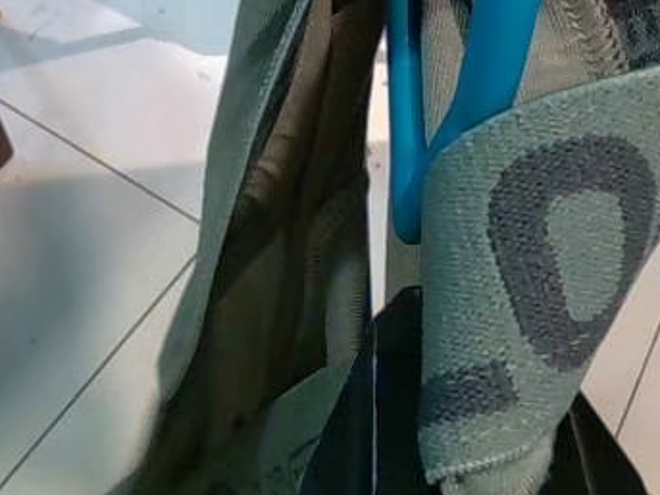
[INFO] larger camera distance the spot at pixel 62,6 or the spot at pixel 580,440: spot at pixel 62,6
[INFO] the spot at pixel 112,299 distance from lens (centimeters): 92
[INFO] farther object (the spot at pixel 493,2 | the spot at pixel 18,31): spot at pixel 18,31
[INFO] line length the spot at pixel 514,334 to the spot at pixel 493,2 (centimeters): 3
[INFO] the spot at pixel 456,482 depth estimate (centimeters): 7
